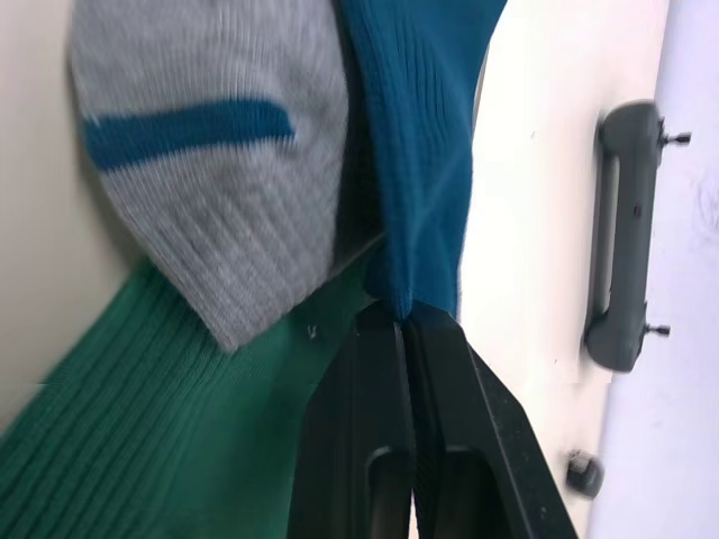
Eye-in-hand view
Q: Give me the depth of the surface at 353,57. Reply in plain English.
A: Estimated at 0.086 meters.
Q: Need depth of the surface at 158,476 from the camera. Reply in plain English.
A: Somewhere near 0.086 meters.
Q: How far is the surface at 208,145 from me, looking through this camera? Reply in plain English.
A: Approximately 0.075 meters.
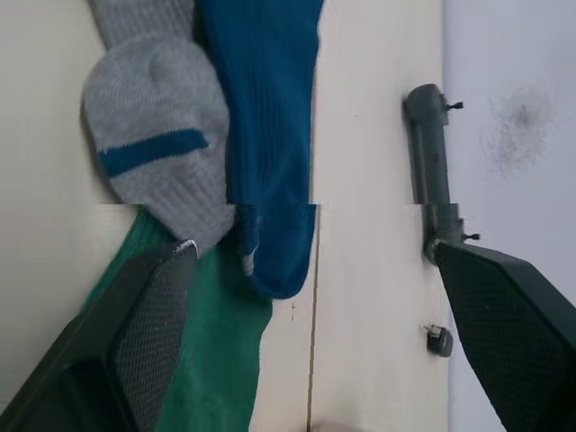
Q: Give me the depth of the surface at 517,165. Reply in plain English.
A: Estimated at 0.514 meters.
Q: Need depth of the surface at 236,376 from the camera. Reply in plain English.
A: Somewhere near 0.155 meters.
Q: How far is the surface at 274,197 from me, looking through this camera? Reply in plain English.
A: Approximately 0.168 meters.
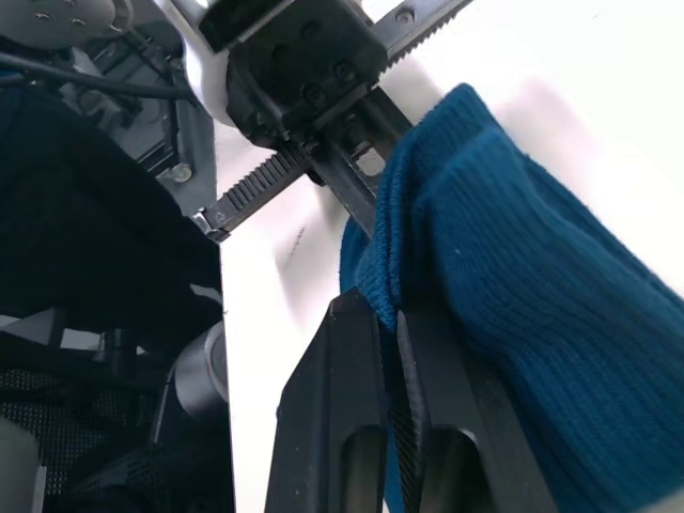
Q: Give me the depth of the surface at 414,167. Reply in plain English.
A: Estimated at 0.079 meters.
Q: Need depth of the surface at 46,183 from the camera. Reply in plain English.
A: Somewhere near 0.526 meters.
Q: How far is the surface at 344,160 from me, looking through this camera? Reply in plain English.
A: Approximately 0.129 meters.
